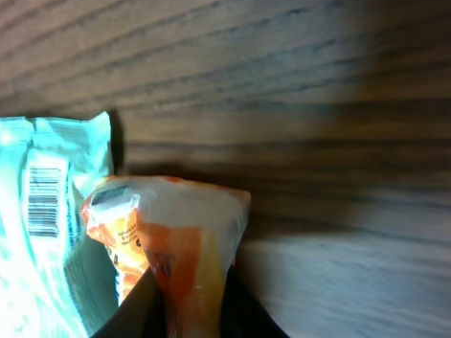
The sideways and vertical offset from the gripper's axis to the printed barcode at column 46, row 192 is 5 cm to the left and 2 cm up.
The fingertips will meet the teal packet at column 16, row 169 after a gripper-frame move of 6 cm to the left, 3 cm up and 2 cm forward.
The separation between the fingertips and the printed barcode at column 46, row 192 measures 6 cm.
